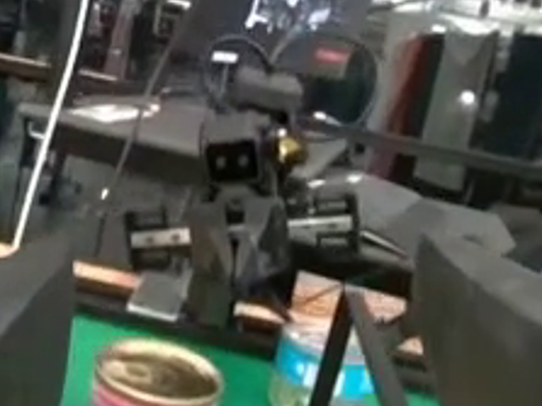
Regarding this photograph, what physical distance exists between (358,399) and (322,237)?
0.476 feet

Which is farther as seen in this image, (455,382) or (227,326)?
(227,326)

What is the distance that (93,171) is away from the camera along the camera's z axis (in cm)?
112.8

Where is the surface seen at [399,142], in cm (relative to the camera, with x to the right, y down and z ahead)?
(57.3, -28.5, 371.4)

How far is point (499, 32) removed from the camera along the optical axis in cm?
368.6

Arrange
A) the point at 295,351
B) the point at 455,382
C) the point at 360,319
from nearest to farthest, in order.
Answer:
1. the point at 455,382
2. the point at 360,319
3. the point at 295,351

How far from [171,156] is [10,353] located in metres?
1.03

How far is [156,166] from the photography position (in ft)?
3.61

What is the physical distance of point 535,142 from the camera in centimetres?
374.7

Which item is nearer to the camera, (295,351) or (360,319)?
(360,319)

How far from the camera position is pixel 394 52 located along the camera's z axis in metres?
3.74

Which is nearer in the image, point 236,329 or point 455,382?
point 455,382

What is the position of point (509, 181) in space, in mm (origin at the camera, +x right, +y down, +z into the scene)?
(1061, -108, 3762)

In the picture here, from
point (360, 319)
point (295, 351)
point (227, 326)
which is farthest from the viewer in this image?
point (227, 326)

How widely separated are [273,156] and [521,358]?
547 millimetres

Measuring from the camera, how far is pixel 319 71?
152.9cm

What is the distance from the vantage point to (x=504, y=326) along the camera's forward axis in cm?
8.3

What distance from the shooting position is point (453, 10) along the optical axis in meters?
3.69

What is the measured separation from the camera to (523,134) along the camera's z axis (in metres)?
3.75

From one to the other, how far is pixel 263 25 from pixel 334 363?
2.971 feet

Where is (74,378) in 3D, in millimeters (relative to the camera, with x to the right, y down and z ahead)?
(-162, 143, 641)

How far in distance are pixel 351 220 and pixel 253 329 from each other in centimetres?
24.2

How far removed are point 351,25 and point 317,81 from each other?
13.1 centimetres
